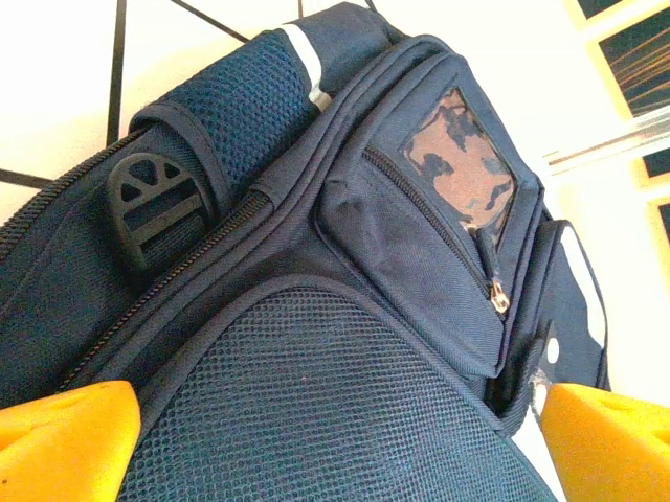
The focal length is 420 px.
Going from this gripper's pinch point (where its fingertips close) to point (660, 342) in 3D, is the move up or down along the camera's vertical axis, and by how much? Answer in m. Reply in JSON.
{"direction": "down", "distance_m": 0.083}

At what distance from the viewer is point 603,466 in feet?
0.24

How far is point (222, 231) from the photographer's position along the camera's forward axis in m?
0.12

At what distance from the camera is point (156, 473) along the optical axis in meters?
0.09

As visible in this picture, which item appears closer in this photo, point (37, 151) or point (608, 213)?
point (37, 151)

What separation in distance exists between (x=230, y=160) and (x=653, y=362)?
635mm

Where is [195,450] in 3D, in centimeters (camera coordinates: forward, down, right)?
(9.4, 4.5, -3.1)

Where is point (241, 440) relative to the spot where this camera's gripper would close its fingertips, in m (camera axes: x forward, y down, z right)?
(0.006, 0.011, -0.024)

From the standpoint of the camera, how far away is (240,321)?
0.11 metres

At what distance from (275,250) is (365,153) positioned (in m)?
0.06

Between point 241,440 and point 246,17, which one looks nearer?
point 241,440

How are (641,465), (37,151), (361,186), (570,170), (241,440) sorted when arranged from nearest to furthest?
(641,465) → (241,440) → (37,151) → (361,186) → (570,170)

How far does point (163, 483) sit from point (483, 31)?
0.42 meters

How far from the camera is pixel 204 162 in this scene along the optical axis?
13.0cm

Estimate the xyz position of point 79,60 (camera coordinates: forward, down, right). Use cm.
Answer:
(14.5, -6.8, -9.0)

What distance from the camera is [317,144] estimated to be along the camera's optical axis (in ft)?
0.51

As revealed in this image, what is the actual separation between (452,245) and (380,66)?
0.09 meters

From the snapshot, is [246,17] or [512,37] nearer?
[246,17]

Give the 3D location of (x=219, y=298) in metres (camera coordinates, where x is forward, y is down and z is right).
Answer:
(0.116, 0.013, -0.032)

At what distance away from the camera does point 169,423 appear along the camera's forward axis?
93mm

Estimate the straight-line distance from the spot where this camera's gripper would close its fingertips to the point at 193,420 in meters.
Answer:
0.03

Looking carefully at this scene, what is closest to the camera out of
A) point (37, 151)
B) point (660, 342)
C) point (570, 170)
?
point (37, 151)

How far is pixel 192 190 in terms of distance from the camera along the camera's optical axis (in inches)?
5.00

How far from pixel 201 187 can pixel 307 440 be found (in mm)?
80

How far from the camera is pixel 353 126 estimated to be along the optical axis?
17.1 centimetres

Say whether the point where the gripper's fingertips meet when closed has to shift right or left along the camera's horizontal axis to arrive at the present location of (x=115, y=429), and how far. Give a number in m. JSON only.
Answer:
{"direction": "left", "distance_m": 0.046}

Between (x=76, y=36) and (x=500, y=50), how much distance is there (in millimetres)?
386
